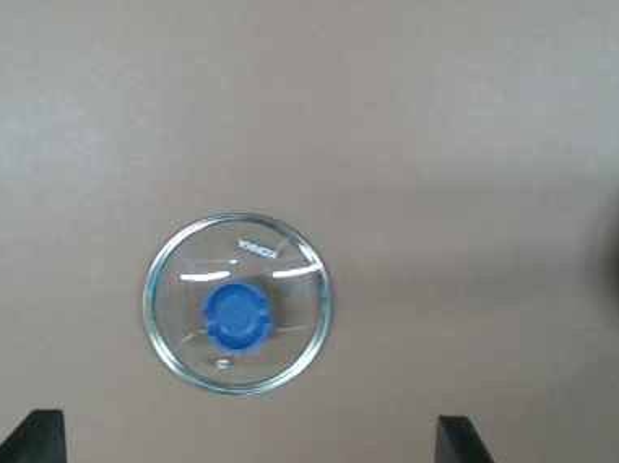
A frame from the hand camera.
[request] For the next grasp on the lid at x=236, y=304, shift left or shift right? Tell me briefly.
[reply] It's left for the lid at x=236, y=304.
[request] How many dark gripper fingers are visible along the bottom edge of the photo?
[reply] Two.
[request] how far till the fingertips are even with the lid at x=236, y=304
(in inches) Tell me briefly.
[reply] Roughly 15 inches.
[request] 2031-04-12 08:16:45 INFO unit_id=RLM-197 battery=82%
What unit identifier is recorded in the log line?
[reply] RLM-197
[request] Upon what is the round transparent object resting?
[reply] A plain brownish-grey surface.
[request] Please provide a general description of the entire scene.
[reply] A round, transparent lid with a blue knob and a metallic-looking rim lies on a plain brownish-grey surface. Two dark gripper fingers are visible at the bottom edge, and a dark, blurred area appears at the right edge.
